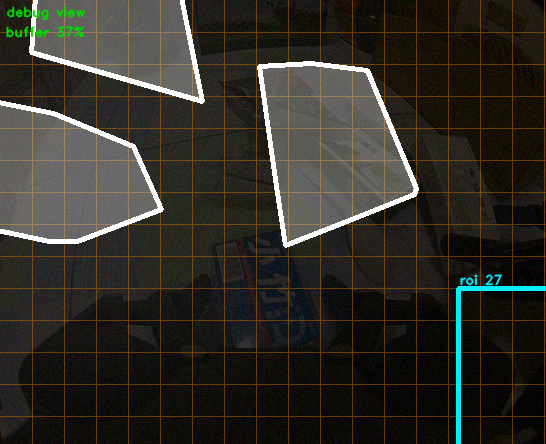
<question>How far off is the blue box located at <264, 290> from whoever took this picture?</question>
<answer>13.8 cm</answer>
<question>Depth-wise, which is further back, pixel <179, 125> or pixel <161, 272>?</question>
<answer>Pixel <179, 125></answer>
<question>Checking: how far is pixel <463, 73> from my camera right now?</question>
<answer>21.6 cm</answer>
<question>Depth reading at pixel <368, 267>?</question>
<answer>17.6 cm</answer>
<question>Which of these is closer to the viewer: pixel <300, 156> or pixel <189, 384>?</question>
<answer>Pixel <189, 384></answer>
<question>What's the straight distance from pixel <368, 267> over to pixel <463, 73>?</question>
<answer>28.7 cm</answer>
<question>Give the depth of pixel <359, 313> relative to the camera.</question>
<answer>8.1 cm</answer>
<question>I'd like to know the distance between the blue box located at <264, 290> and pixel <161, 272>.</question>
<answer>9.1 cm</answer>
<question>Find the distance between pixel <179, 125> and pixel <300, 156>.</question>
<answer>15.5 cm</answer>
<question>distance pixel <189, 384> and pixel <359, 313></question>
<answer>6.0 cm</answer>
